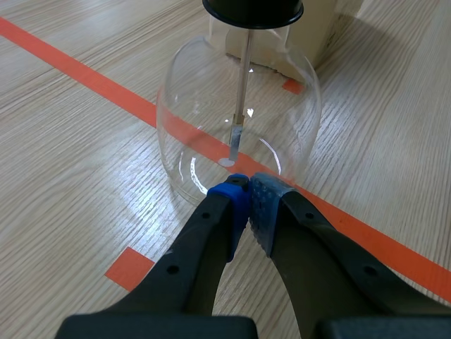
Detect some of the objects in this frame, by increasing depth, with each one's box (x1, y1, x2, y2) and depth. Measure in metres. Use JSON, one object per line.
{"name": "cardboard box", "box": [226, 0, 363, 81], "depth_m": 0.227}
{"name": "clear glass jar", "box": [157, 19, 321, 204], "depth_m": 0.246}

